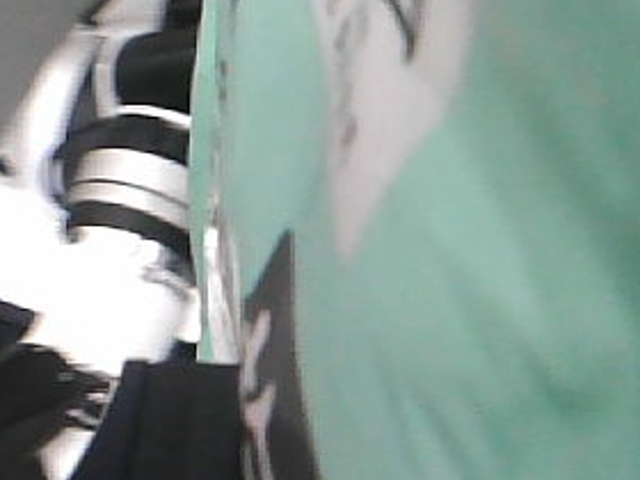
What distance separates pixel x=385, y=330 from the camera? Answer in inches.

3.2in.

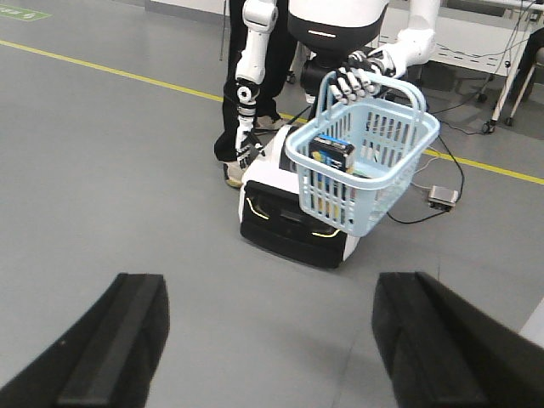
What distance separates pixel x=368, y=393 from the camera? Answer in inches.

46.9in.

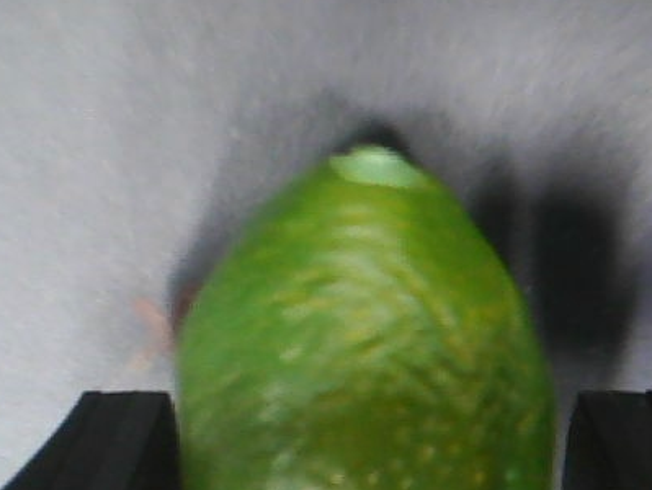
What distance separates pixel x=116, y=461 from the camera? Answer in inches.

3.8in.

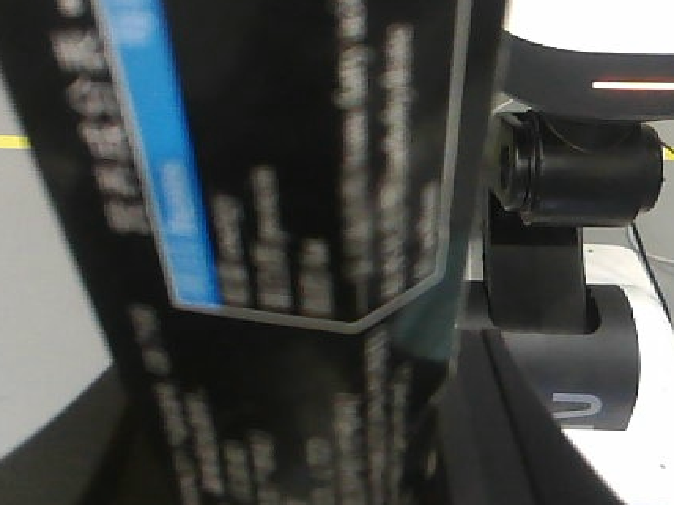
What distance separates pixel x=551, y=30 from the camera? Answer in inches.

23.1in.

